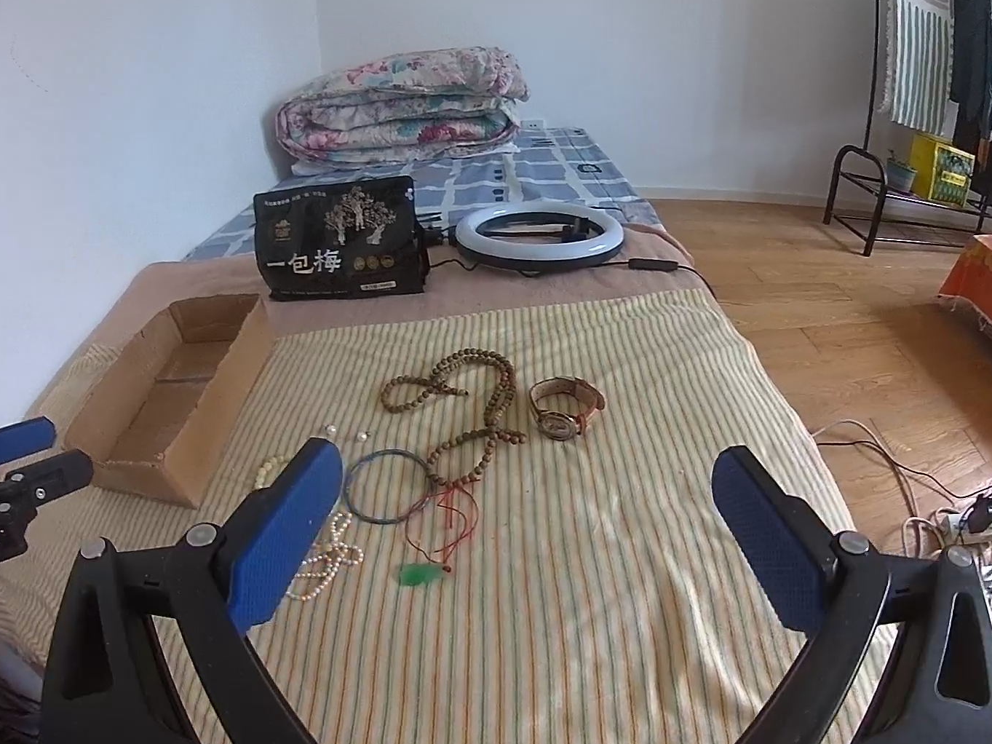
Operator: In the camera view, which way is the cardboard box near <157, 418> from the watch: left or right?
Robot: left
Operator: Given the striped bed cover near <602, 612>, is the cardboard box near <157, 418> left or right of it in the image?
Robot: left
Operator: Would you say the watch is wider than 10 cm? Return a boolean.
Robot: false
